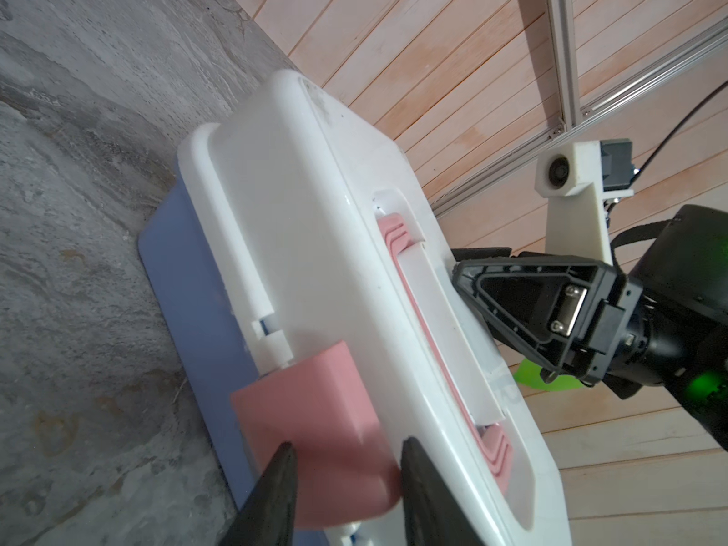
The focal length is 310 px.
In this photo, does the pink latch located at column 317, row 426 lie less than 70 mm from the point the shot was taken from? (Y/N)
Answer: N
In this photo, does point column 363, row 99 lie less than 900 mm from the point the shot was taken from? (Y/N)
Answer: Y
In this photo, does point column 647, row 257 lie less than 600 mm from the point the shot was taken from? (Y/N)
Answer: Y
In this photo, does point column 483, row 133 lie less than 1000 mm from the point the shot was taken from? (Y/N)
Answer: Y
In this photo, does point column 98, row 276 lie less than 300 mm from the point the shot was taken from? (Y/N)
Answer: Y
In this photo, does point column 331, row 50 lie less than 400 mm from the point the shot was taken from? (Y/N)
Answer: N
